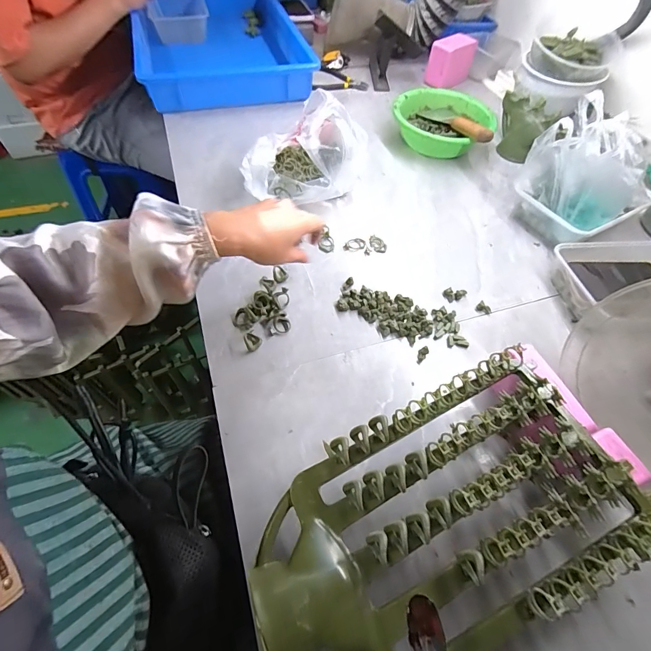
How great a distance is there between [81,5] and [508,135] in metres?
0.995

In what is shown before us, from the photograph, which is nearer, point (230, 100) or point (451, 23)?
point (230, 100)

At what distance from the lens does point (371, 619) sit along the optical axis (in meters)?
0.278

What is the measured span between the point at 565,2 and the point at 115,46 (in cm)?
116.1

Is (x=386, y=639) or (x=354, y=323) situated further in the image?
(x=354, y=323)

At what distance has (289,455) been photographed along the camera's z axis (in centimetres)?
39.5

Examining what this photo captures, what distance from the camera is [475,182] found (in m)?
0.701

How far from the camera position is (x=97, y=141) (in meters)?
1.010

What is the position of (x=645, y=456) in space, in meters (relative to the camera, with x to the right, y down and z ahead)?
(0.340, 0.140, 0.384)

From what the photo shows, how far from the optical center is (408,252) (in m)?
0.582

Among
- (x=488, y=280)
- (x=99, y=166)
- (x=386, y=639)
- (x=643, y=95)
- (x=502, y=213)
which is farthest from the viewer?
(x=99, y=166)

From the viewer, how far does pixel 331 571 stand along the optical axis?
0.285 m

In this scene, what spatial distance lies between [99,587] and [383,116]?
929 mm

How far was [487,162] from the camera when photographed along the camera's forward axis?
0.752 meters

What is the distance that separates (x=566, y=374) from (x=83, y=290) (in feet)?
1.672

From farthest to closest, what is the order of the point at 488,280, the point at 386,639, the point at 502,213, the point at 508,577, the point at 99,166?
1. the point at 99,166
2. the point at 502,213
3. the point at 488,280
4. the point at 508,577
5. the point at 386,639

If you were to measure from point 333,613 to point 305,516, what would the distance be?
71mm

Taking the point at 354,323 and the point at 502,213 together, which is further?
the point at 502,213

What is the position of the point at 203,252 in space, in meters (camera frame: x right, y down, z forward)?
(-0.114, -0.069, 0.338)

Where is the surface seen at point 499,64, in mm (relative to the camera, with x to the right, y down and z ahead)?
(443, -667, 920)

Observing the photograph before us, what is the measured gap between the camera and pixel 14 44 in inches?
30.34

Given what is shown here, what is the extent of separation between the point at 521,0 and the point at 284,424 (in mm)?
1258

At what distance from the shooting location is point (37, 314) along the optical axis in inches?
11.22
